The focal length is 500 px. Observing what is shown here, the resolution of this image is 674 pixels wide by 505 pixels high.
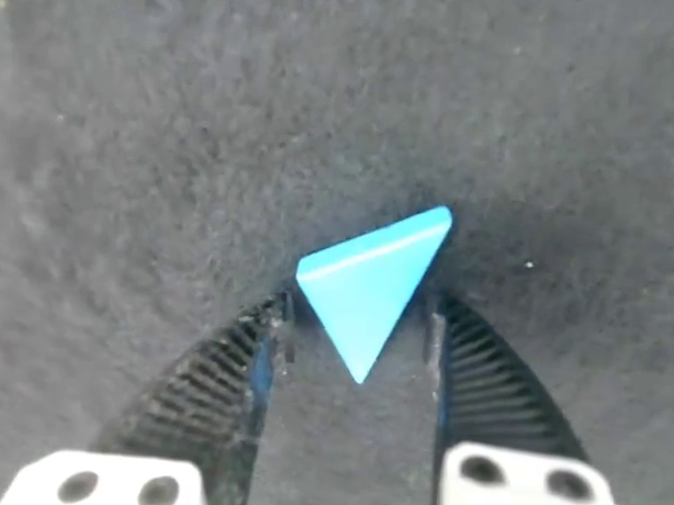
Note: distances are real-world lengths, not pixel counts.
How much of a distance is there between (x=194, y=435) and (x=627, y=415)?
113mm

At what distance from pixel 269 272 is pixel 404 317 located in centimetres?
3.4

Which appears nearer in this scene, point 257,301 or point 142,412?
point 142,412

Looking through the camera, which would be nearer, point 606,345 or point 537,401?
point 537,401

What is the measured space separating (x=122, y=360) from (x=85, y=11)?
0.083 metres

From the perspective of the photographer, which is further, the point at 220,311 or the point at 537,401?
the point at 220,311

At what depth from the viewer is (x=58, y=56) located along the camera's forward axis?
0.308 feet

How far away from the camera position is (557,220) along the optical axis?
108mm

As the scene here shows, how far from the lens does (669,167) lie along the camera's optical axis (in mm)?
102

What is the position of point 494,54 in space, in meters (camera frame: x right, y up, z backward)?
(0.029, 0.037, -0.093)

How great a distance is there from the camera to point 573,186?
0.104 metres

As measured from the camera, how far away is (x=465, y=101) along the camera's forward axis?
0.096 meters

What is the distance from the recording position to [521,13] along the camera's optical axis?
9.0cm

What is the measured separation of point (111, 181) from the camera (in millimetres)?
105

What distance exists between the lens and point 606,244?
110 millimetres

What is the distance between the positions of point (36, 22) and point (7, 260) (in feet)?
0.182

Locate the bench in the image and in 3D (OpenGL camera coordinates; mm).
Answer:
[146,119], at (-38, 27, -99)

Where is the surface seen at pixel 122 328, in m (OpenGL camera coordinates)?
(-0.054, -0.019, -0.124)
